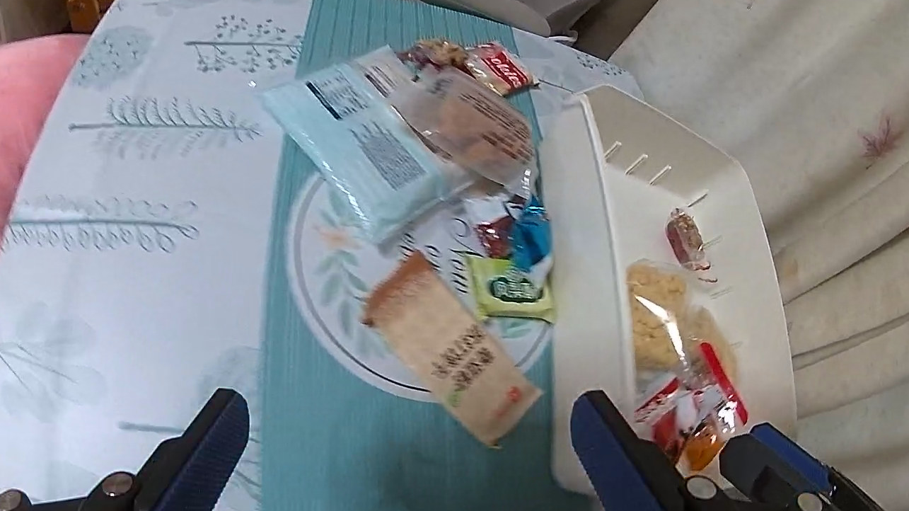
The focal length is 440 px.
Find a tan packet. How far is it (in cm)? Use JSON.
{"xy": [450, 357], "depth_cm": 26.1}
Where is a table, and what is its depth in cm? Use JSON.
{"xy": [125, 258], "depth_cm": 23.4}
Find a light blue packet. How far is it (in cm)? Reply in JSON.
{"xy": [359, 145], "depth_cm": 28.4}
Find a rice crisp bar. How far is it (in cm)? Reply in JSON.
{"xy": [653, 322], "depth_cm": 28.9}
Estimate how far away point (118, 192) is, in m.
0.25
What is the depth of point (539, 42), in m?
0.44
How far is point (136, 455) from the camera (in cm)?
19.7
